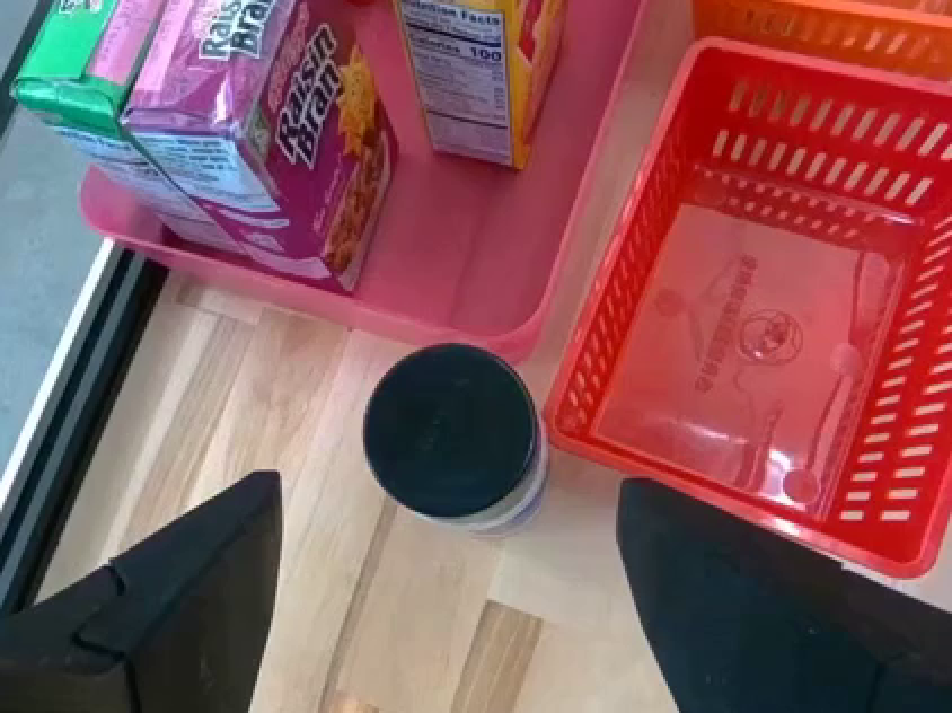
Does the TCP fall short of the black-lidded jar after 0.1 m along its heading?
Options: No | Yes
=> No
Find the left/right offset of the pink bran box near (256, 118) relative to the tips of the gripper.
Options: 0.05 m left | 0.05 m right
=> 0.05 m left
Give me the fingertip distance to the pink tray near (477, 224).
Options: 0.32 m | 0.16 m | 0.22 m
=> 0.22 m
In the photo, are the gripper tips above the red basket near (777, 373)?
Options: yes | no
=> no
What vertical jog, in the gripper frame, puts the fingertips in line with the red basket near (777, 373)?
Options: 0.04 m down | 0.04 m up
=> 0.04 m down
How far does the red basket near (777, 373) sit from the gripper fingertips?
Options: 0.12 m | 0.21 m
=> 0.21 m
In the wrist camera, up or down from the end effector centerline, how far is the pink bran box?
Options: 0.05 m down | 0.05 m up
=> 0.05 m up
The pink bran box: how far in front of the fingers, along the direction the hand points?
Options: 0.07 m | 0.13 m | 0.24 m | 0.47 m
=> 0.13 m
